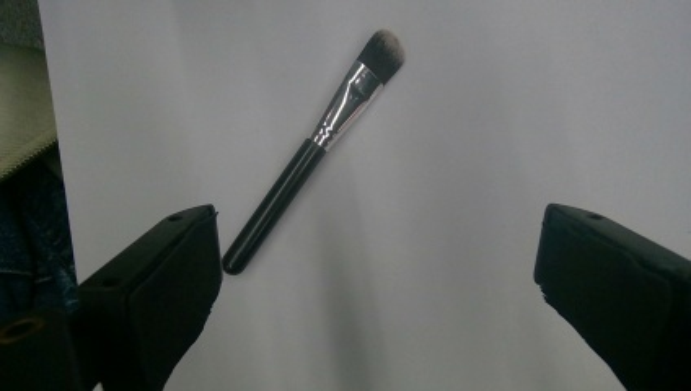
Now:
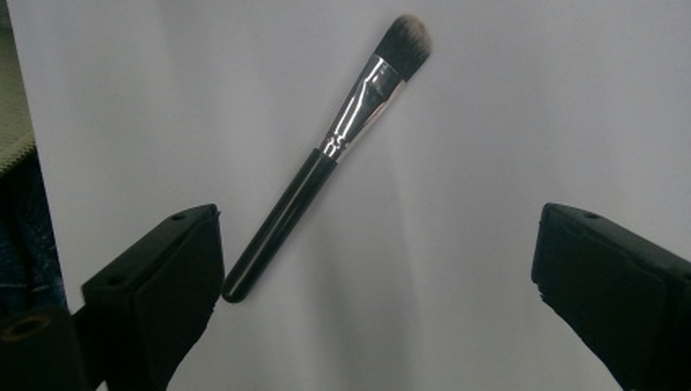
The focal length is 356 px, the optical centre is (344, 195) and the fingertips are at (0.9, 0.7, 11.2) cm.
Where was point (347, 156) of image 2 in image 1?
[334, 146]
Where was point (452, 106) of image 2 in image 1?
[423, 106]
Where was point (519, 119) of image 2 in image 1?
[481, 117]
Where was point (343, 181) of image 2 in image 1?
[331, 168]
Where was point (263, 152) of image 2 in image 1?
[260, 143]
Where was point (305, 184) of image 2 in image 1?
[297, 169]
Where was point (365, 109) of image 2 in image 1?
[350, 106]
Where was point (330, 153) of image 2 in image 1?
[319, 142]
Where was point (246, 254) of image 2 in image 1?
[246, 228]
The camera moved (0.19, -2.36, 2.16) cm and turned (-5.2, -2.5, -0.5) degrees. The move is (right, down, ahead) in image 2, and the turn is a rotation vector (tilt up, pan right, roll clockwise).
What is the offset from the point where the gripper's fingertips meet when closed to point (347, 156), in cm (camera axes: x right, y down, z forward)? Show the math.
Same point in image 1: (334, 146)
Lens distortion: small
Without the rotation = (334, 146) rotated by (5.2, 2.5, 0.5) degrees = (350, 113)
Disparity in y = 113 - 156 = -43 px
Pixels from centre = 113 - 195 = -82 px
Depth = (focal length * move down - pixels from centre * move ahead) / disparity = (356 * (-2.36) - (-82) * 2.16) / (-43) = (-840.16 - (-177.12)) / (-43) = -663.04 / (-43) = 15.4 cm
Right of the camera = (x - centre x) * depth / focal length = (347 - 344) * 15.4 / 356 = 0.1 cm
Down from the camera = (y - centre y) * depth / focal length = (156 - 195) * 15.4 / 356 = -1.7 cm
From the fingertips = (right, down, depth) - fingertips = (0.1, -1.7, 15.4) - (0.9, 0.7, 11.2) = (-0.8, -2.4, 4.2) cm
Would closing now pinch that exact spot? no
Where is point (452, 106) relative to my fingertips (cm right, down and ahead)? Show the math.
Same point in image 1: (423, 106)
Lens distortion: small
Without the rotation = (423, 106) rotated by (5.2, 2.5, 0.5) degrees = (443, 70)
Disparity in y = 70 - 106 = -36 px
Pixels from centre = 70 - 195 = -125 px
Depth = (focal length * move down - pixels from centre * move ahead) / disparity = (356 * (-2.36) - (-125) * 2.16) / (-36) = (-840.16 - (-270)) / (-36) = -570.16 / (-36) = 15.8 cm
Right of the camera = (x - centre x) * depth / focal length = (452 - 344) * 15.8 / 356 = 4.8 cm
Down from the camera = (y - centre y) * depth / focal length = (106 - 195) * 15.8 / 356 = -4.0 cm
From the fingertips = (right, down, depth) - fingertips = (4.8, -4.0, 15.8) - (0.9, 0.7, 11.2) = (3.9, -4.7, 4.6) cm
Would closing now pinch that exact spot? no
